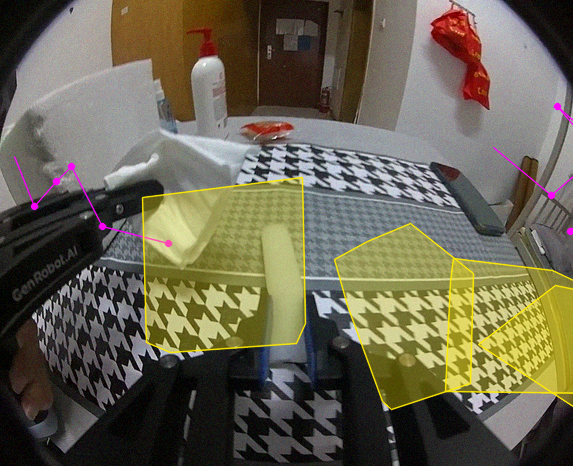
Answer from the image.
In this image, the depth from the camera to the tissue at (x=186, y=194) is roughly 11.7 cm.
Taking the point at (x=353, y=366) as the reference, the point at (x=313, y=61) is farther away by 247.8 cm.
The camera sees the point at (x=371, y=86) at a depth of 128.4 cm.
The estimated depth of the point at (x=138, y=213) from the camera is 10.7 cm.
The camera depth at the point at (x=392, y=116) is 104.8 cm.
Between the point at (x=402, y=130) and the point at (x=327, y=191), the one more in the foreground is the point at (x=327, y=191).
